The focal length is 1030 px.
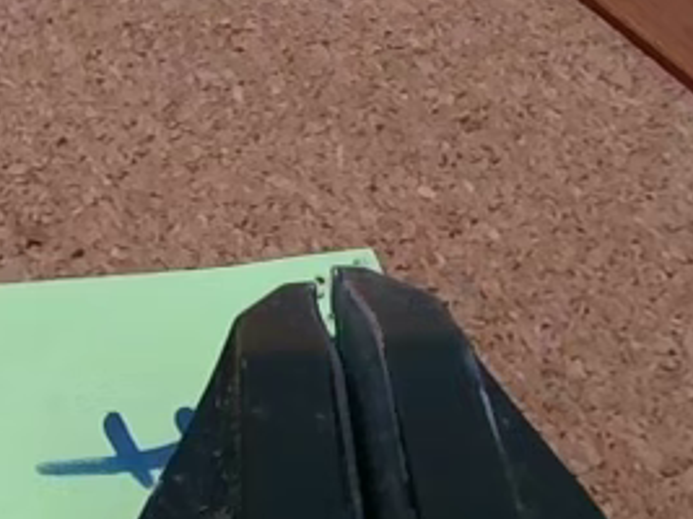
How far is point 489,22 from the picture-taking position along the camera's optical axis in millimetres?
161

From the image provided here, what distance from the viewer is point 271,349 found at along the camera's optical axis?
78mm

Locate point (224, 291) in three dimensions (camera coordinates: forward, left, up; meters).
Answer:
(0.125, 0.015, -0.004)

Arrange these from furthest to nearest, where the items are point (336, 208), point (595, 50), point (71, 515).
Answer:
point (595, 50) → point (336, 208) → point (71, 515)

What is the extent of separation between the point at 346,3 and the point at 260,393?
10.0cm

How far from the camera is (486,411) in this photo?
0.073 meters

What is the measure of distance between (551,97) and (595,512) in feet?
0.306

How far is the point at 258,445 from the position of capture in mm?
69

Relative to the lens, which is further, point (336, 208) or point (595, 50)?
point (595, 50)

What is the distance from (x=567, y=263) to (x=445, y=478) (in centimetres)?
7.1

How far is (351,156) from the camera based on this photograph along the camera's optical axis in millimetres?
141

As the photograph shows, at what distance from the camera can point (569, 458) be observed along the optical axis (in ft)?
0.385

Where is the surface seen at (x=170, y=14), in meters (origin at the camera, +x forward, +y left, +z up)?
(0.154, 0.027, 0.038)

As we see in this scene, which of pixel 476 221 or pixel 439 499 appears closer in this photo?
pixel 439 499

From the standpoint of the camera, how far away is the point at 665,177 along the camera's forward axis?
14.5cm

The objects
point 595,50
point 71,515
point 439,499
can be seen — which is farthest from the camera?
point 595,50

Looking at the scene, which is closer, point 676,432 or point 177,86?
point 676,432

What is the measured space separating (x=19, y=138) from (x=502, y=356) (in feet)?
0.228

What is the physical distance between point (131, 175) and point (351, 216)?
0.030m

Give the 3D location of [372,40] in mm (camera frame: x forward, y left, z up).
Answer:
(156, -4, 33)

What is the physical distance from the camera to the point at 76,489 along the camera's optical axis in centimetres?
10.8

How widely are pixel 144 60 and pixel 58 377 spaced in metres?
0.054

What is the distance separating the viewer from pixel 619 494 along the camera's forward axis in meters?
0.115
